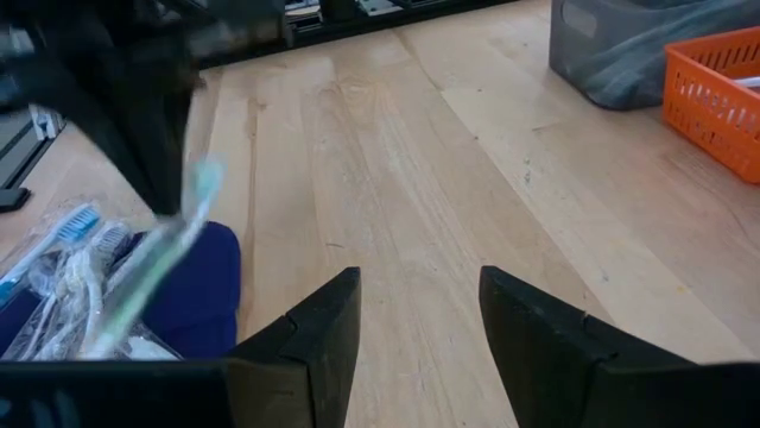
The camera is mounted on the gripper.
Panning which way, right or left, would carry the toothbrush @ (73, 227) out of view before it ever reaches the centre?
Right

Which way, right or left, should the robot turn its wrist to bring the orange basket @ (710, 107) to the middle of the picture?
Right

